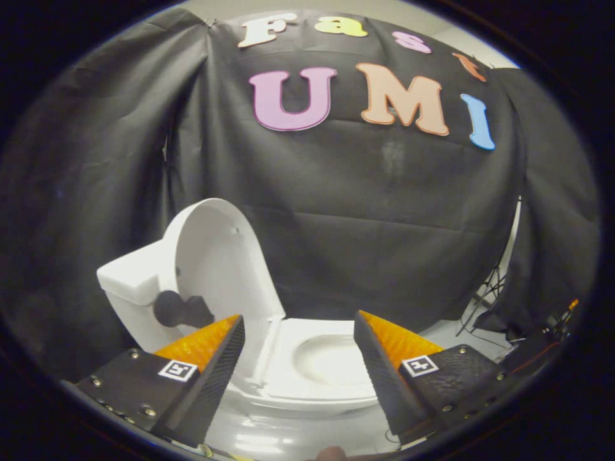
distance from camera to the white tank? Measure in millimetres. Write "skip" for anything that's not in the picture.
About 207 millimeters from the camera.
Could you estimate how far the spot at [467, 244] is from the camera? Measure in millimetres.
It's roughly 698 millimeters from the lens.
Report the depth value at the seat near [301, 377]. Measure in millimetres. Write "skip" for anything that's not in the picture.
370 millimeters from the camera.
